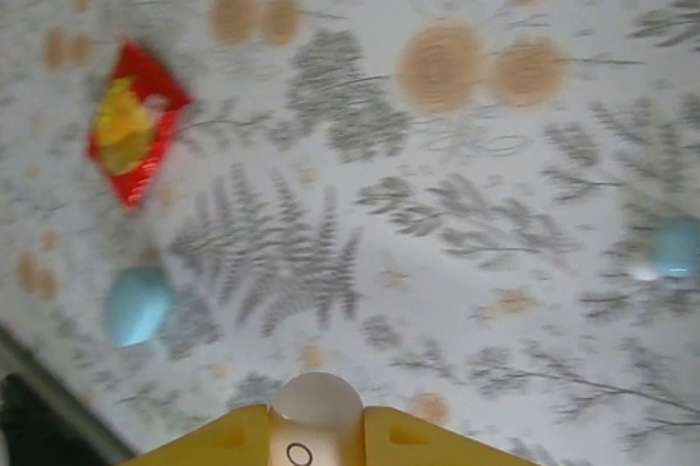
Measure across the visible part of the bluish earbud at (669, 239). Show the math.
True size ≈ 2.3 cm
Edges: (669, 218), (669, 279)
Apparent size = 279 - 218 = 61 px
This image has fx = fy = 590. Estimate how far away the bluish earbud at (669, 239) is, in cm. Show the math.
Depth = focal length * true size / apparent size = 590 * 2.3 / 61 = 22.2 cm
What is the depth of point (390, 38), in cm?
29.1
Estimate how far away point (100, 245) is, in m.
0.461
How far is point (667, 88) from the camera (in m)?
0.217
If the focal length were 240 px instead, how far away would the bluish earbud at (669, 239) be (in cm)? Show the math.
Depth = focal length * true size / apparent size = 240 * 2.3 / 61 = 9.0 cm
